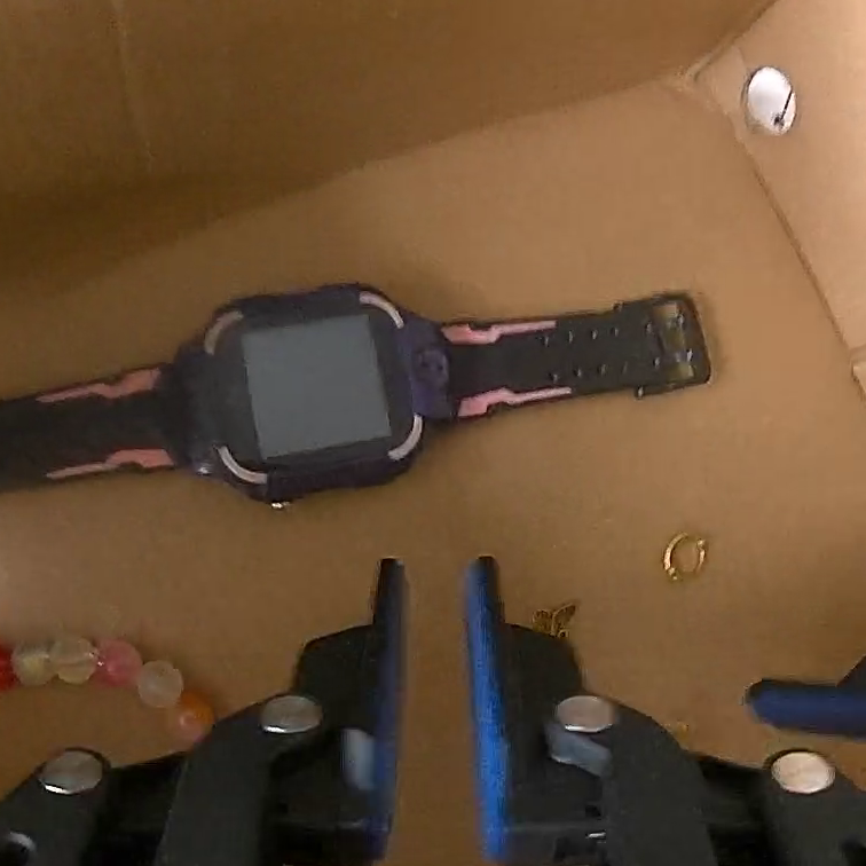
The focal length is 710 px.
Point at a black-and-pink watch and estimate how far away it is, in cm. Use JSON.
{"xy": [320, 390], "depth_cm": 13.5}
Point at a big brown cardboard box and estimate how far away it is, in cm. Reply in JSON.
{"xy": [434, 38], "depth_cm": 11.9}
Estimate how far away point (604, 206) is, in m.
0.178
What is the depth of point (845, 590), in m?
0.182
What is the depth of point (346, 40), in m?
0.107
